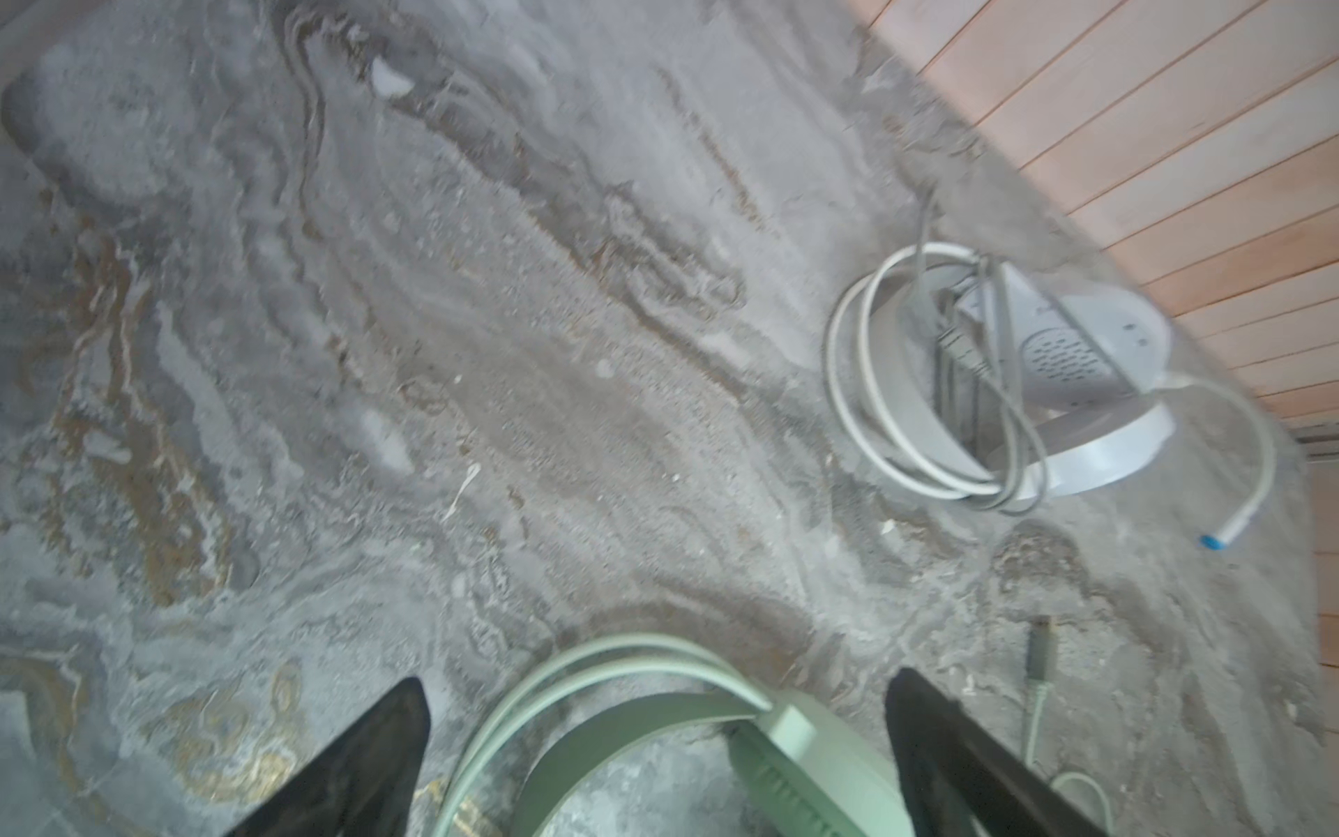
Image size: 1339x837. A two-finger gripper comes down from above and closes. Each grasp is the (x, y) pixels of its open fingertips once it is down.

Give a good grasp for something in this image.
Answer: [[1009, 647], [1054, 686]]

